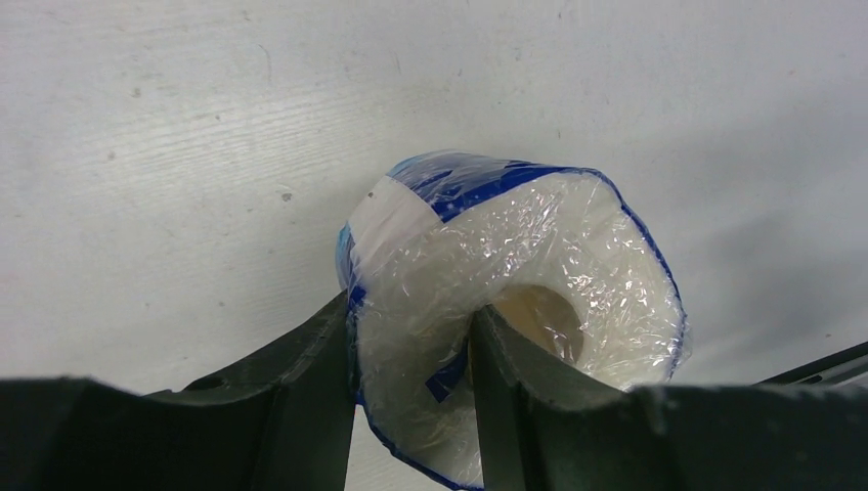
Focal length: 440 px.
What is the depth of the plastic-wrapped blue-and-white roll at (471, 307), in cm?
12.8
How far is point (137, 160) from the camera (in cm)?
22.2
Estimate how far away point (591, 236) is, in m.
0.13
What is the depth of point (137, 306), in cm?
23.4
